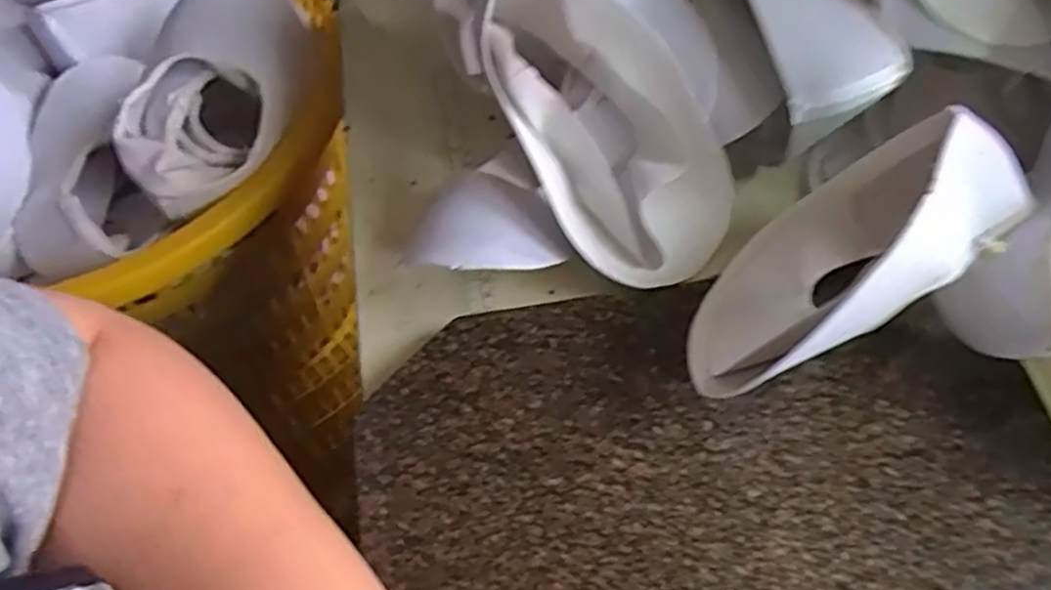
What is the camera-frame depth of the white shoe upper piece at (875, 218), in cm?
36.9
